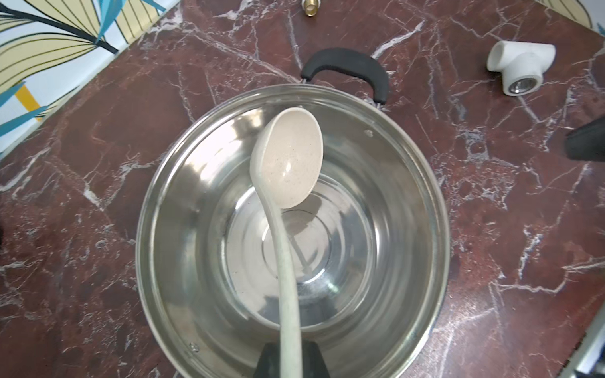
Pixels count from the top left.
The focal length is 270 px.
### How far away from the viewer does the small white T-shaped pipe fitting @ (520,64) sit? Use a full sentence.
The small white T-shaped pipe fitting @ (520,64) has a depth from the camera of 14.0 in.

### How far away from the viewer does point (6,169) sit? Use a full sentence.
Point (6,169) has a depth from the camera of 15.2 in.

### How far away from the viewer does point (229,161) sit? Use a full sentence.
Point (229,161) has a depth from the camera of 11.4 in.

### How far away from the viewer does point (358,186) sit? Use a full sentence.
Point (358,186) has a depth from the camera of 12.8 in.

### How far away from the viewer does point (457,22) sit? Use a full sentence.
Point (457,22) has a depth from the camera of 16.6 in.

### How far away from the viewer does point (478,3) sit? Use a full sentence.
Point (478,3) has a depth from the camera of 17.0 in.

